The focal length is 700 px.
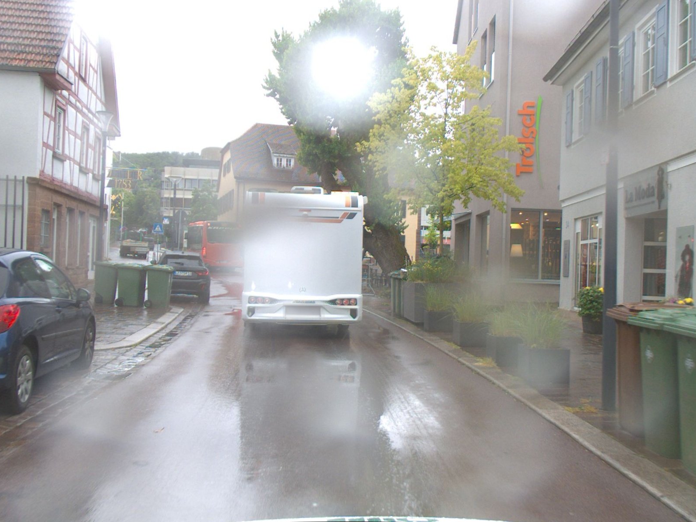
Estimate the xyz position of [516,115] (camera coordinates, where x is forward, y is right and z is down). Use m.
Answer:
(23.67, 5.70, -4.68)

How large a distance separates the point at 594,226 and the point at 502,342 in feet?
30.2

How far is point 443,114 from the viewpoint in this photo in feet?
52.7

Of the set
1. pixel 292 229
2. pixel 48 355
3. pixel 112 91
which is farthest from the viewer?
pixel 112 91

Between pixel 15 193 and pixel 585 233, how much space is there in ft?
48.0

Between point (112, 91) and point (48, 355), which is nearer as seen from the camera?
point (48, 355)

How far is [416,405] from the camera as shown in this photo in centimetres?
733

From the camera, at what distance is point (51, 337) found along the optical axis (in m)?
7.09

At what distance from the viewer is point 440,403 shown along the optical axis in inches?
291

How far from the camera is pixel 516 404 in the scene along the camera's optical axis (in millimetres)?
7466

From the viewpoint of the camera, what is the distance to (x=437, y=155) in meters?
15.6

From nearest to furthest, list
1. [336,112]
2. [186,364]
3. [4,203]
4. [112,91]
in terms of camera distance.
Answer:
[186,364]
[4,203]
[336,112]
[112,91]

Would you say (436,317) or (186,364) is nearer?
(186,364)

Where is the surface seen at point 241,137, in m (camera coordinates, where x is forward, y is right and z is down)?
(64.29, -9.79, -10.81)

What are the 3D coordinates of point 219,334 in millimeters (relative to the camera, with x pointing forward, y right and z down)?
(12416, -2261, 1245)

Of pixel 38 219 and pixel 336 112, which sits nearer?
pixel 38 219

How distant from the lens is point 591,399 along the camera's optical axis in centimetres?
741

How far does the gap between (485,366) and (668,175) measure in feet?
16.6

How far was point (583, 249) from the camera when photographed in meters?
17.1

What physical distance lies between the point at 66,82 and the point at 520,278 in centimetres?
1528

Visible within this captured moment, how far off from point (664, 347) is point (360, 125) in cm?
1789

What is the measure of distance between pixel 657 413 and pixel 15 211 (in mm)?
17232

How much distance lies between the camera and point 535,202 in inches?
931
